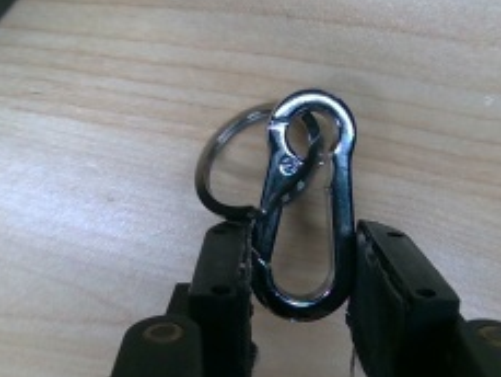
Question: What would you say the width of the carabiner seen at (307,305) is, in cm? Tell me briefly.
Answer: The carabiner seen at (307,305) has a width of 1.8 centimeters.

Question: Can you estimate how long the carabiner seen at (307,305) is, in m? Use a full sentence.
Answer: Based on the photo, the length of the carabiner seen at (307,305) is estimated at 0.050 meters.

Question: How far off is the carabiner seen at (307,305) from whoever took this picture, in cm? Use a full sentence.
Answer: Seen from the camera, the carabiner seen at (307,305) lies at a depth of 10.0 centimeters.

